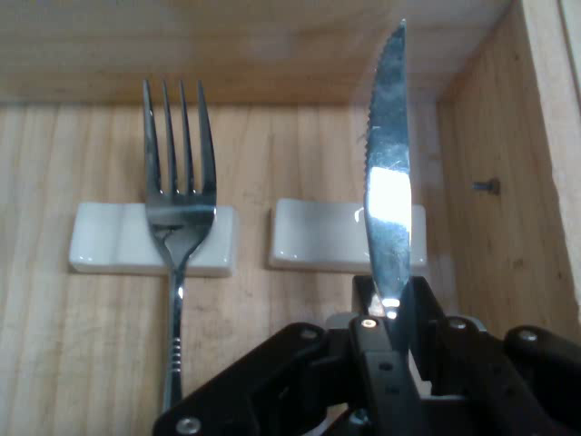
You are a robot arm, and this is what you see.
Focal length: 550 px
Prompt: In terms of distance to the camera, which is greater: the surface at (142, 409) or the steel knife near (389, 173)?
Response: The surface at (142, 409)

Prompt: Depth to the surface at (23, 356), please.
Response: 25.4 cm

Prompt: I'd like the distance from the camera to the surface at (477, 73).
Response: 26.0 cm

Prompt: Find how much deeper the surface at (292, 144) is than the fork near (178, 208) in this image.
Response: 4.2 cm

